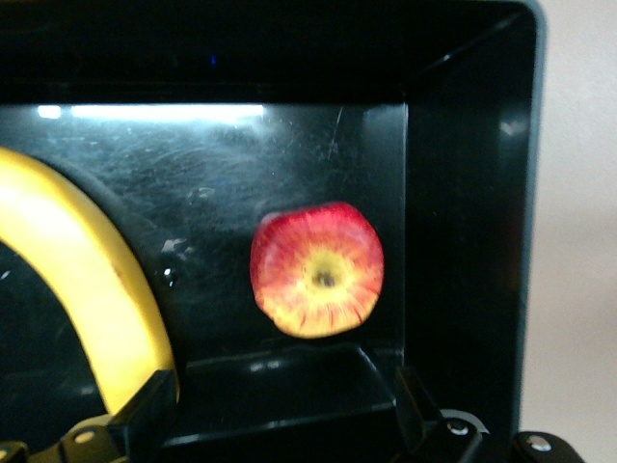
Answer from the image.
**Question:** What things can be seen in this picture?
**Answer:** A banana, an apple, a black bin and gripper fingers.

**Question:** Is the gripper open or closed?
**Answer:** It is open.

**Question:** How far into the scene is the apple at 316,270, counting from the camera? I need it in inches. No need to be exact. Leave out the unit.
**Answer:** 7

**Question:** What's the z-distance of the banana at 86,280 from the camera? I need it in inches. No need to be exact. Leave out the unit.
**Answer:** 7

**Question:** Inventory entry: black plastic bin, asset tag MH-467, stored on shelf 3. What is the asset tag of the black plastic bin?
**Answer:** MH-467

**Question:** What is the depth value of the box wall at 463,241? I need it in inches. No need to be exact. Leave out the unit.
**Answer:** 7

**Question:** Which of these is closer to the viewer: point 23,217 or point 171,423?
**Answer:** point 171,423

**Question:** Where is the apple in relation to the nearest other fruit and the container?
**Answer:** The apple is in the black bin, to the right of the banana.

